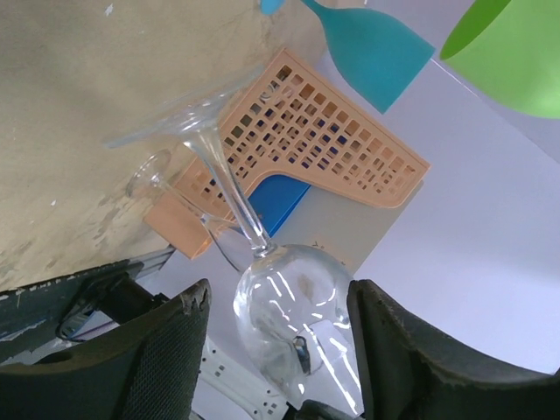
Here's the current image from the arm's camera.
Question: Now determine: the spot at (486,114) or the spot at (173,303), which is farther from the camera?
Answer: The spot at (486,114).

Question: Give me the range from the camera to the spot at (174,318). Measure in mm.
Answer: 99 millimeters.

Question: Say the depth of the spot at (279,188). Measure in mm.
Answer: 616 millimeters.

